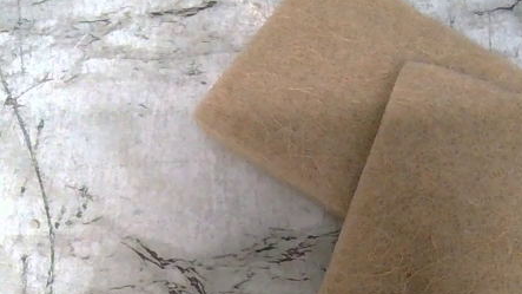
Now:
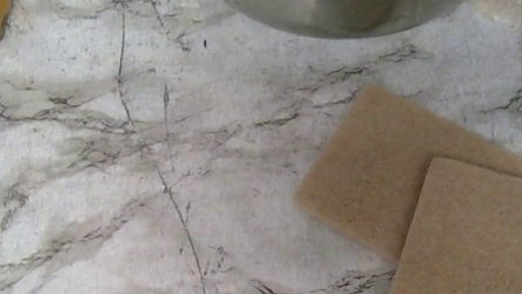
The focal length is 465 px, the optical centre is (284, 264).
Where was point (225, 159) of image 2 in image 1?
[102, 61]
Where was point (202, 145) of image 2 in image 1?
[69, 39]
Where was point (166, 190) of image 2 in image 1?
[9, 101]
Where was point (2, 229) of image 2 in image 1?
out of view
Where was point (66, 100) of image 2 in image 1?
out of view
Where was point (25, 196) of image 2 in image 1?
out of view
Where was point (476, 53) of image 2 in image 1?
out of view
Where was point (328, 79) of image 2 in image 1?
out of view
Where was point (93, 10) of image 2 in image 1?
out of view
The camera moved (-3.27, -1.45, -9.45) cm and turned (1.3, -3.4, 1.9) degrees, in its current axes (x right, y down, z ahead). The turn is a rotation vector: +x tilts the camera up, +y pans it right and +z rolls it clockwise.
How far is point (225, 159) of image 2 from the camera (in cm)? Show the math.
In image 1: (102, 61)
Lens distortion: small
Without the rotation = (102, 61) rotated by (-1.3, 3.4, -1.9) degrees = (128, 83)
Shift in x = 128 - 225 = -97 px
Pixels from centre = 128 - 284 = -156 px
Depth = (focal length × move right - pixels from centre × move ahead) / shift = (465 × (-3.27) - (-156) × (-9.45)) / (-97) = (-1520.55 - 1474.2) / (-97) = -2994.75 / (-97) = 30.9 cm
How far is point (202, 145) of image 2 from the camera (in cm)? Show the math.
In image 1: (69, 39)
Lens distortion: small
Without the rotation = (69, 39) rotated by (-1.3, 3.4, -1.9) degrees = (97, 64)
Shift in x = 97 - 202 = -105 px
Pixels from centre = 97 - 284 = -187 px
Depth = (focal length × move right - pixels from centre × move ahead) / shift = (465 × (-3.27) - (-187) × (-9.45)) / (-105) = (-1520.55 - 1767.15) / (-105) = -3287.7 / (-105) = 31.3 cm
